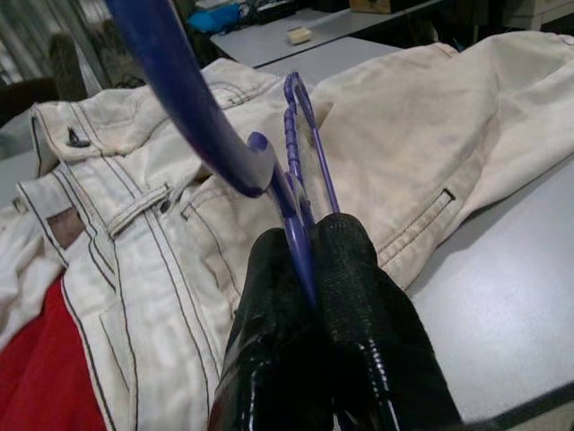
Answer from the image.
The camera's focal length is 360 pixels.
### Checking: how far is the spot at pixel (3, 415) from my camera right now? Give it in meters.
Approx. 0.166 meters.

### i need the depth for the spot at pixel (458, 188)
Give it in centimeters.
Approx. 22.0 centimeters.

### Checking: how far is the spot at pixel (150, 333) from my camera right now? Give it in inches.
Approx. 6.0 inches.

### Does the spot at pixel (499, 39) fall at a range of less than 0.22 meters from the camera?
Nope.

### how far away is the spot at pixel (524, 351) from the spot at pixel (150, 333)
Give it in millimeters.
Approx. 160 millimeters.

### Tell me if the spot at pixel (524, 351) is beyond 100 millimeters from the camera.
Yep.

